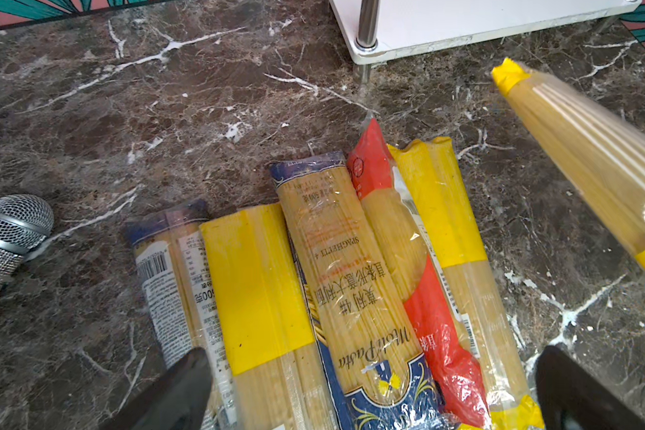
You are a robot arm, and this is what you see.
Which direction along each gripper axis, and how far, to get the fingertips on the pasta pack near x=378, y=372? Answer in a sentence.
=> Your fingertips get to the pasta pack near x=378, y=372 if you move the hand 0.009 m right, 0.175 m down and 0.117 m forward.
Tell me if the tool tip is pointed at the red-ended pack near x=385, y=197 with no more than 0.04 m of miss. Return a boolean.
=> False
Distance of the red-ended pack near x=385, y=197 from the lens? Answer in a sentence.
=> Judging by eye, the red-ended pack near x=385, y=197 is 0.352 m from the camera.
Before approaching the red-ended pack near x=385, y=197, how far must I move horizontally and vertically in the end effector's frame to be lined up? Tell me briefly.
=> You'd move 0.019 m right and 0.091 m down.
